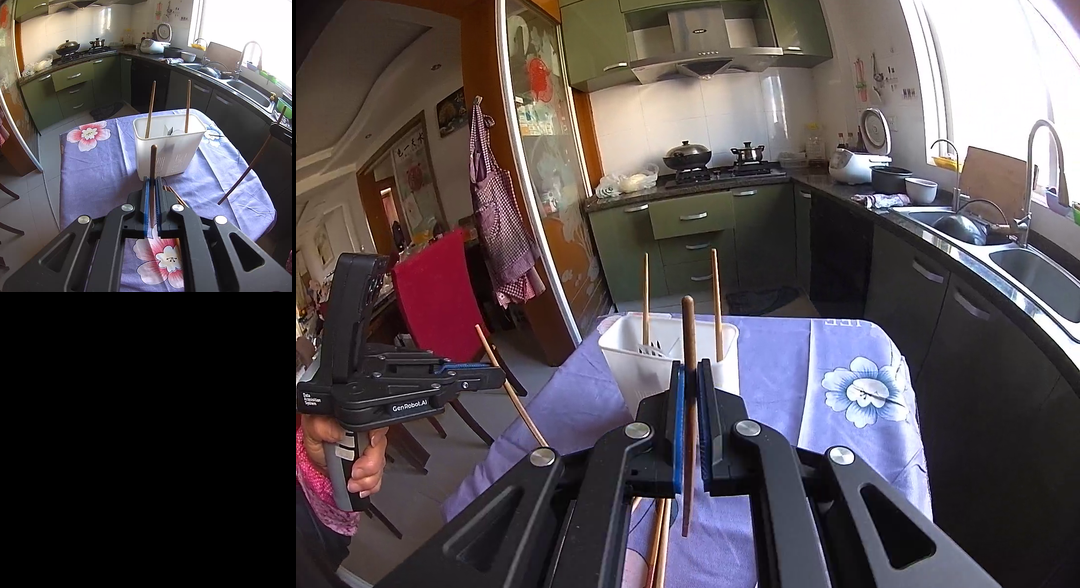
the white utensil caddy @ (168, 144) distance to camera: 10.2 inches
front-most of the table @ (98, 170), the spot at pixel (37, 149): the table @ (98, 170)
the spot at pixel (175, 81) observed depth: 39.2 inches
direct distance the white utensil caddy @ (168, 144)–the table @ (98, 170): 8.5 inches
